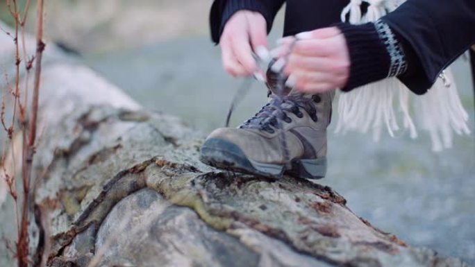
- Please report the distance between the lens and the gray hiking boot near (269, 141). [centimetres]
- Around 177.5 centimetres
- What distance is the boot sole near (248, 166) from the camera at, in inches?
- Around 67.3 inches
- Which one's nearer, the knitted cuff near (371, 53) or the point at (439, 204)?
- The knitted cuff near (371, 53)
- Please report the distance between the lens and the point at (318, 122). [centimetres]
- Around 190.7 centimetres
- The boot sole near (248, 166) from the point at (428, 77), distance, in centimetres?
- Around 36.8 centimetres
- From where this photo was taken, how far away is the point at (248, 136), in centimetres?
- Around 174.1 centimetres
